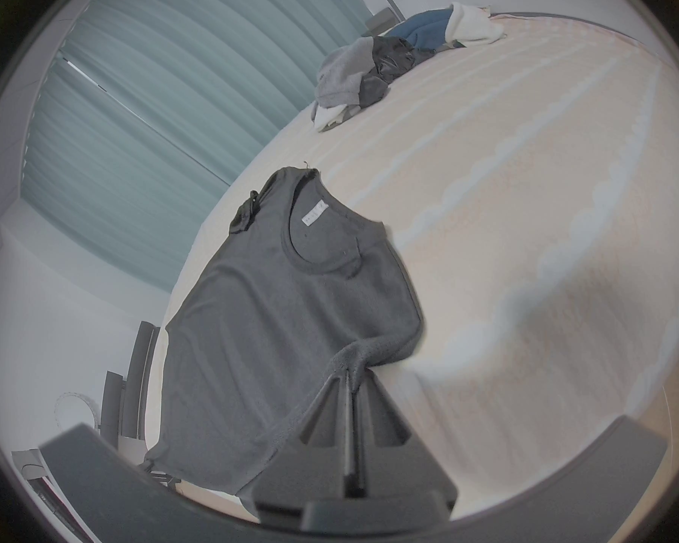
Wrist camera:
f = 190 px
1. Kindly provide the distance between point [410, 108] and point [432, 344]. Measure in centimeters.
It comes to 27.9 cm.
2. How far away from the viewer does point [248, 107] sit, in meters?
Its depth is about 1.041 m.
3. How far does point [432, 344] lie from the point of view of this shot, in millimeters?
The camera is 87 mm from point [432, 344].
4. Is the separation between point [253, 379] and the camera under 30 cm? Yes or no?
yes
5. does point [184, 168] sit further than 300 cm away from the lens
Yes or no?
no
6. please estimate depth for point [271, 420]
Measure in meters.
Its depth is about 0.117 m.
